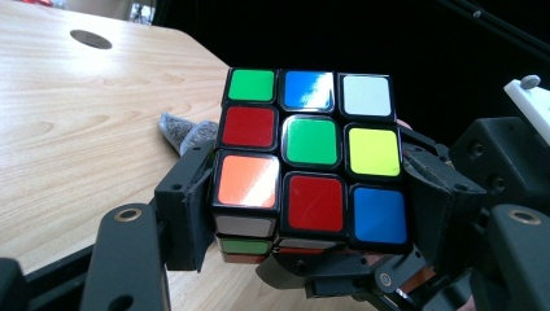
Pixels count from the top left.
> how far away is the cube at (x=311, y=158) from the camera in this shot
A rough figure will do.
9 cm
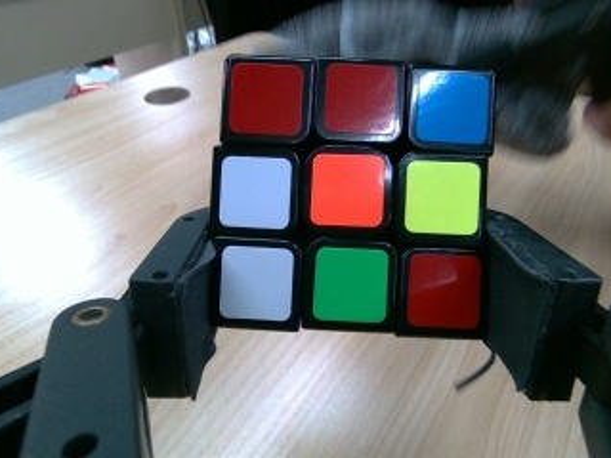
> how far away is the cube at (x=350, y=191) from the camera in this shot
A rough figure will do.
9 cm
